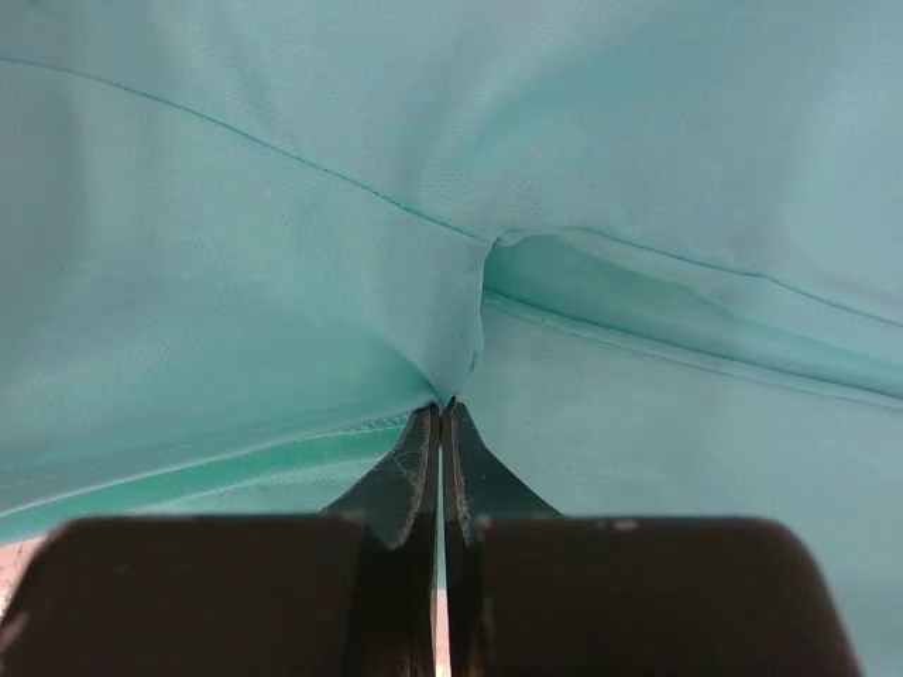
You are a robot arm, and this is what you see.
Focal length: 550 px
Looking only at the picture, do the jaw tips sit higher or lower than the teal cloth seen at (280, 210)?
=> lower
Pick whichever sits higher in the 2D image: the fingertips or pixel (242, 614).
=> the fingertips
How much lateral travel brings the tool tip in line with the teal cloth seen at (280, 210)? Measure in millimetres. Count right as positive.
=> -46
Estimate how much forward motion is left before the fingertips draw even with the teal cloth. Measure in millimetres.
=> 49
